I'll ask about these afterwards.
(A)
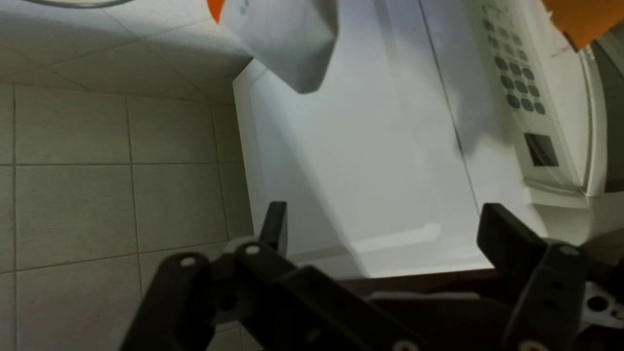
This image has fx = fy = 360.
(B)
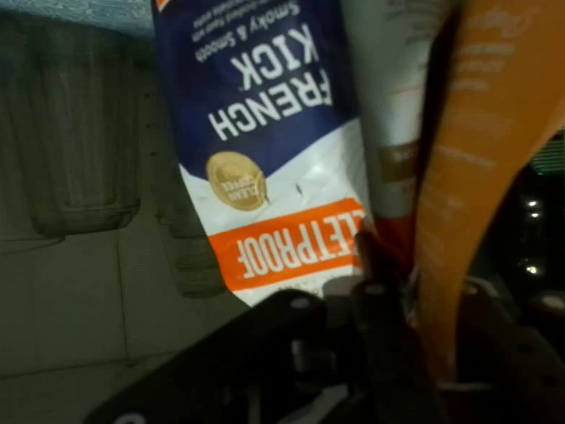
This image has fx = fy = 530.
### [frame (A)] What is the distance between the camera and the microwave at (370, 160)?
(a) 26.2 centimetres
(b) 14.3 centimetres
(a)

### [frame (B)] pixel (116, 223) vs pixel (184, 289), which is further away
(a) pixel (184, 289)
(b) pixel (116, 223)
(a)

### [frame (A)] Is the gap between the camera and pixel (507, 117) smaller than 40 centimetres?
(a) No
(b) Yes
(b)

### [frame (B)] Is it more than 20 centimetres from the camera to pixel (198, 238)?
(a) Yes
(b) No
(a)

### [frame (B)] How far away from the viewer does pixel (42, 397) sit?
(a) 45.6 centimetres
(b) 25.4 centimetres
(a)

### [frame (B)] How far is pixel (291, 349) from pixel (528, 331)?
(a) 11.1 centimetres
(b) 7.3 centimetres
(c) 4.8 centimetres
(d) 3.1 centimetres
(c)

